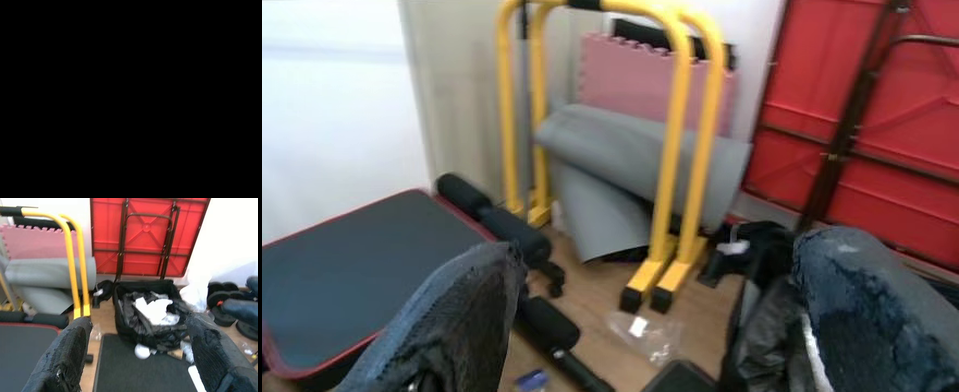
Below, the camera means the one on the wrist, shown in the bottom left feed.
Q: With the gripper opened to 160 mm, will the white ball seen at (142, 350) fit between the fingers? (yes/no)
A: yes
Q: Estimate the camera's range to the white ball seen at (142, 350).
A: about 1043 mm
